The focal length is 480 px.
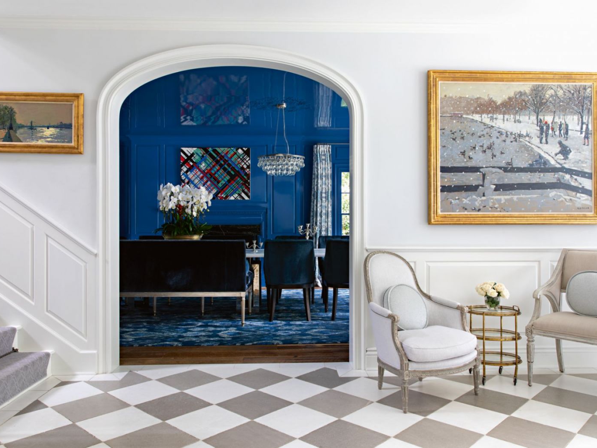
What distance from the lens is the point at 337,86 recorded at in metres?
3.65

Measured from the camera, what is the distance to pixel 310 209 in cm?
823

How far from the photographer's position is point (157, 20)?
11.6 ft

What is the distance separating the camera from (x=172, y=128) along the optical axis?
7.37 m

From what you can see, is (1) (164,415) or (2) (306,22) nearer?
(1) (164,415)

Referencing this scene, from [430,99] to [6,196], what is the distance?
318 cm

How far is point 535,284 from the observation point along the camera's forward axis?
3.65 meters

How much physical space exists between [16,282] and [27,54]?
165cm

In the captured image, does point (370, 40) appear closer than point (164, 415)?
No

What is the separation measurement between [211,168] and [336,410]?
586 centimetres

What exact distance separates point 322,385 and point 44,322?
2.06 metres

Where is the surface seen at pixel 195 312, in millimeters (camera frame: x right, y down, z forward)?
(-1252, 1073, 5879)

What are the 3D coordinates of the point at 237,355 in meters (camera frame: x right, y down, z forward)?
(-0.50, 1.09, 3.99)

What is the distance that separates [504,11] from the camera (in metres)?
3.39

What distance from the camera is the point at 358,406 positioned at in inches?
114

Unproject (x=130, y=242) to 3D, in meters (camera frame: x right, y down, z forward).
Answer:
(-1.59, 0.17, 4.58)

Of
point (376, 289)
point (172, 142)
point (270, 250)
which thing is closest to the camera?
point (376, 289)

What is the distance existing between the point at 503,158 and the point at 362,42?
1384mm

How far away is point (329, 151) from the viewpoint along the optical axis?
8149mm

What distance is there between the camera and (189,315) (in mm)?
5695

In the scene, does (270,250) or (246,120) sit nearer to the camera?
(270,250)

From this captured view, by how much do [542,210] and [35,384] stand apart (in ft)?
12.6

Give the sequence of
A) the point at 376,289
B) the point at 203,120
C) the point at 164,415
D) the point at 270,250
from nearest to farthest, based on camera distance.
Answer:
1. the point at 164,415
2. the point at 376,289
3. the point at 270,250
4. the point at 203,120
